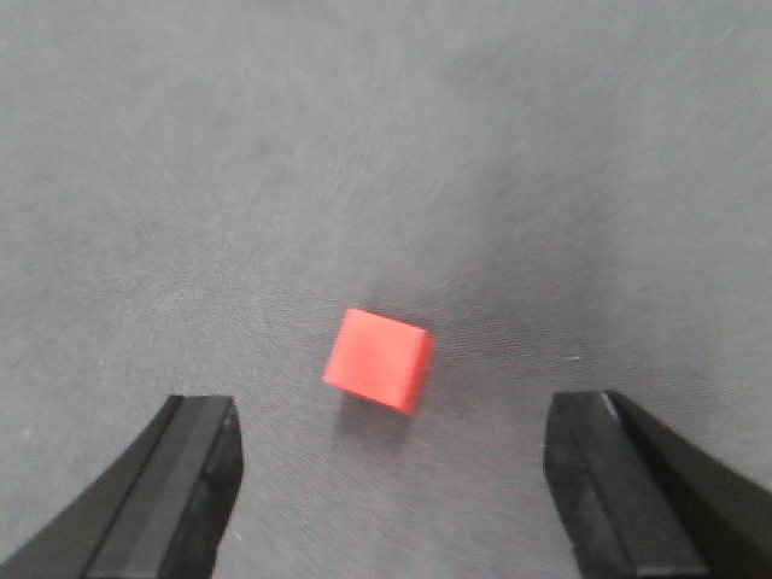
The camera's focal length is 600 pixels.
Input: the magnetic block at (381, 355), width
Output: 42 mm
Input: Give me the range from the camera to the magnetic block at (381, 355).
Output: 245 mm
